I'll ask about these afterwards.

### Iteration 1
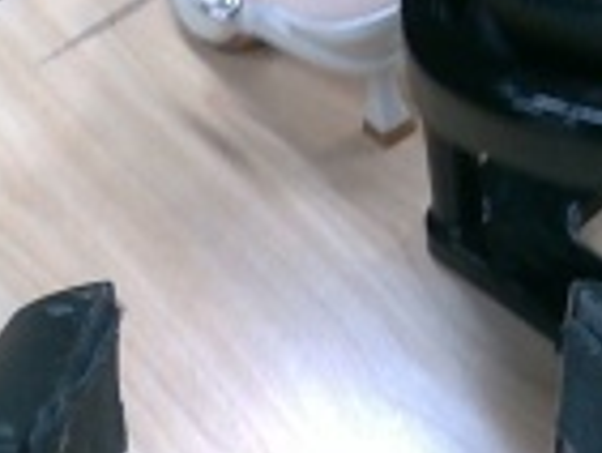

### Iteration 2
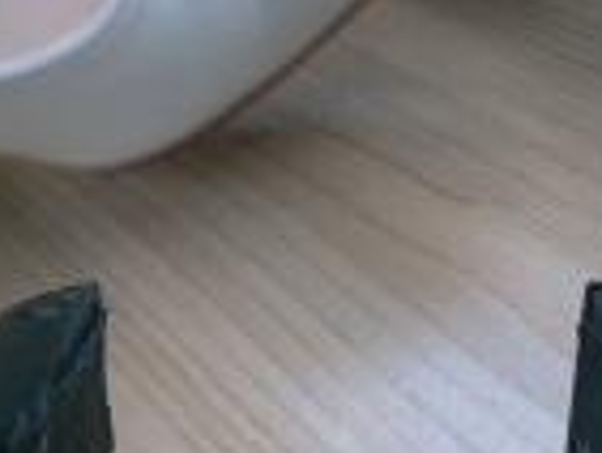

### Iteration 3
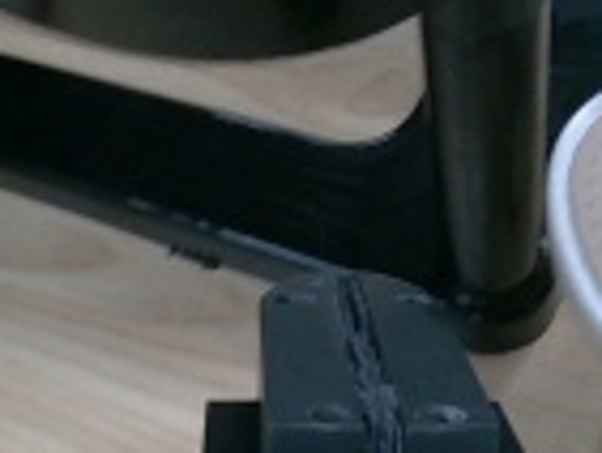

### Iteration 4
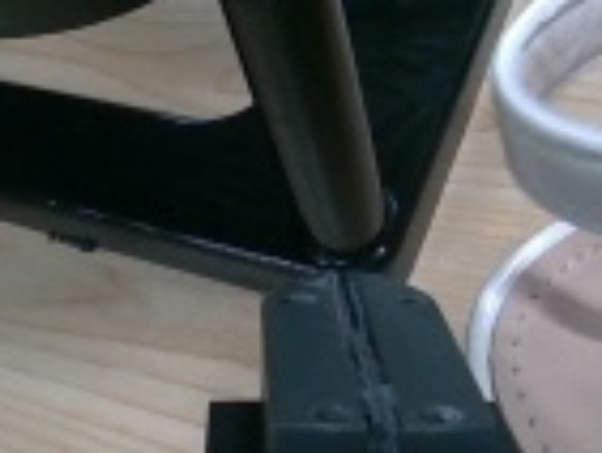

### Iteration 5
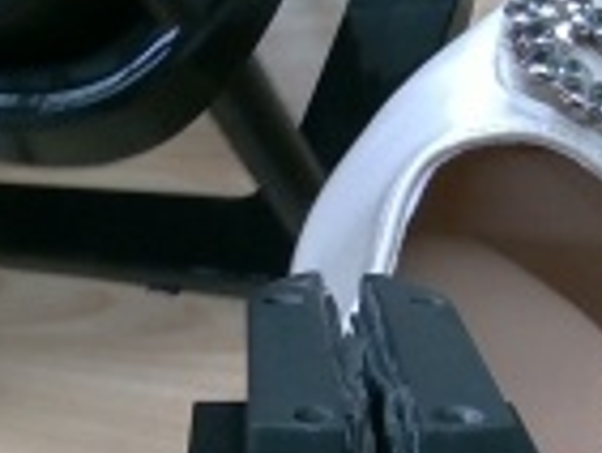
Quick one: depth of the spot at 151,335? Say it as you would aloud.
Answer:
eleven inches
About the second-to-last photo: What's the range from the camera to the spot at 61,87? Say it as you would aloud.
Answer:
nine inches
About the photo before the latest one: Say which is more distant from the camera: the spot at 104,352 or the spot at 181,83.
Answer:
the spot at 181,83
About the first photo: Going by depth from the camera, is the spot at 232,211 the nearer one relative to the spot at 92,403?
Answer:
no
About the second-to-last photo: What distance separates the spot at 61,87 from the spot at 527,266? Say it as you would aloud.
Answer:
five inches
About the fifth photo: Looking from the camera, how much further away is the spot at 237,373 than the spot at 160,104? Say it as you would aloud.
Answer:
three inches
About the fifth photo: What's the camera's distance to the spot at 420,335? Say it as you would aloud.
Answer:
four inches
